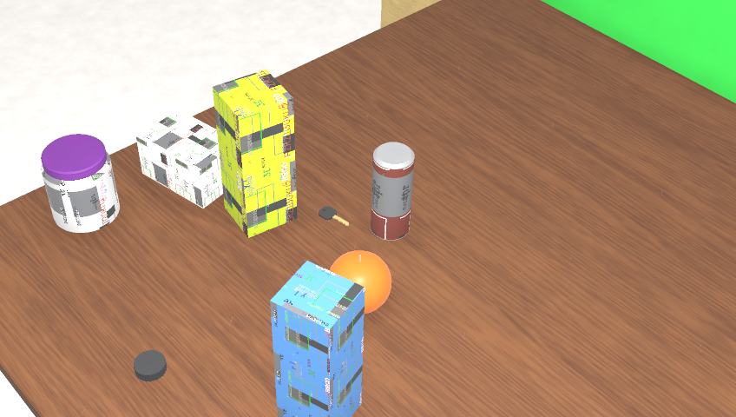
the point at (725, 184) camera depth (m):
1.4
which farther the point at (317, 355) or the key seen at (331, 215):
key seen at (331, 215)
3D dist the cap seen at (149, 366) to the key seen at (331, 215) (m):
0.3
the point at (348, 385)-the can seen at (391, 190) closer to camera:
point at (348, 385)
